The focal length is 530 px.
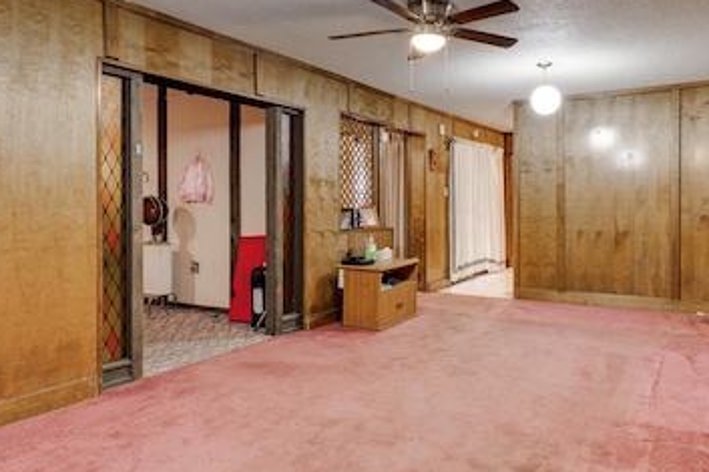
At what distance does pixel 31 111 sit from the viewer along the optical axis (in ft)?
10.6

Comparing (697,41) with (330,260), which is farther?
(330,260)

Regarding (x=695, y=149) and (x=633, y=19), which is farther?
(x=695, y=149)

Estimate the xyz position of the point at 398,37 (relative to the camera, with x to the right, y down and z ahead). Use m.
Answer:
(0.37, -1.56, 4.05)

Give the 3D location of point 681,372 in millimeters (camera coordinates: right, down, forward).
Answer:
(2305, 957, 3471)

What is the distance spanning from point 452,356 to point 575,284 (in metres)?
2.82

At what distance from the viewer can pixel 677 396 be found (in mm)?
3036

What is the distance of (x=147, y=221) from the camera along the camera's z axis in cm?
638

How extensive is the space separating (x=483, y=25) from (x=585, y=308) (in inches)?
143

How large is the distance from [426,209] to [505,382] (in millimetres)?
3730

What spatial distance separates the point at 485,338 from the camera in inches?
181

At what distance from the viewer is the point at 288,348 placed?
4.50 meters

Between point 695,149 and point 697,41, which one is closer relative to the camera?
point 697,41

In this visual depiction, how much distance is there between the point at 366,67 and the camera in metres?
5.03

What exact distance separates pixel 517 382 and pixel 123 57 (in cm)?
335

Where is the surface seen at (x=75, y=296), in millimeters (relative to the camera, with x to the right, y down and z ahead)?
(-1649, 353, 3477)

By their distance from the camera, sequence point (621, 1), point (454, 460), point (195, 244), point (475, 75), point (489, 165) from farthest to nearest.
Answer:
1. point (489, 165)
2. point (195, 244)
3. point (475, 75)
4. point (621, 1)
5. point (454, 460)

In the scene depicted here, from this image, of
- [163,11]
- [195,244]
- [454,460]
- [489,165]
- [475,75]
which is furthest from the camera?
[489,165]

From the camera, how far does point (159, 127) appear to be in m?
6.37

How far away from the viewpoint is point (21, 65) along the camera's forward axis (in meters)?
3.17

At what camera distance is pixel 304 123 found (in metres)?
5.06

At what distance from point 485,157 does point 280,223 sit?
4691mm

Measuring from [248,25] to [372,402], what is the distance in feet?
9.23
